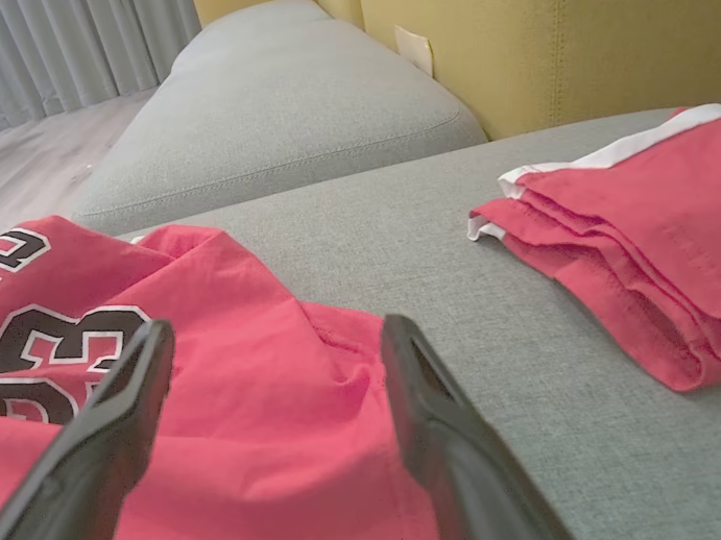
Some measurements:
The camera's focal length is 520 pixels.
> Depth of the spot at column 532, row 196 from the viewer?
273 millimeters from the camera.
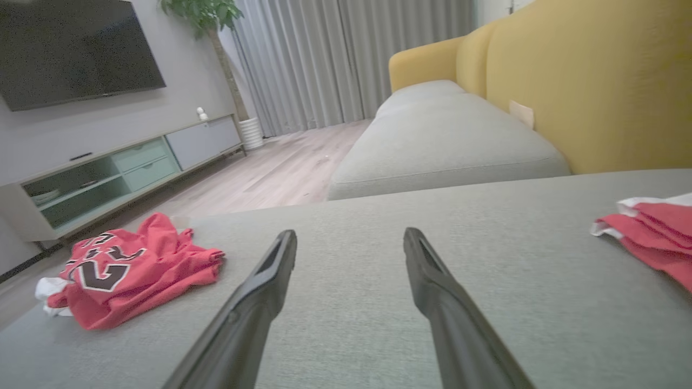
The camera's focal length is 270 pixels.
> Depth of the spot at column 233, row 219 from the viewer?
505 millimeters from the camera.
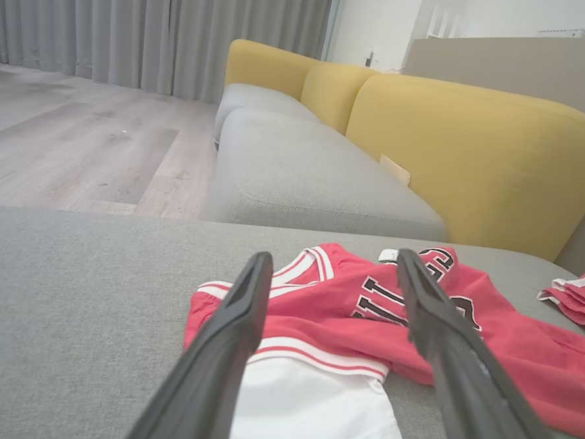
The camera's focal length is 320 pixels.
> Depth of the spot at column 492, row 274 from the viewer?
459 millimeters from the camera.
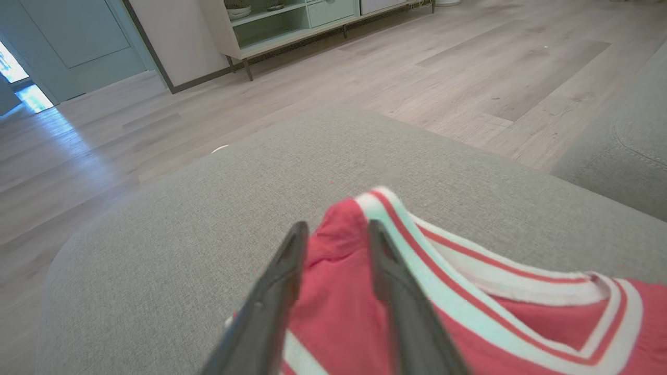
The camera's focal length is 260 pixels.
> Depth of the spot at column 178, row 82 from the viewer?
1753 millimeters from the camera.
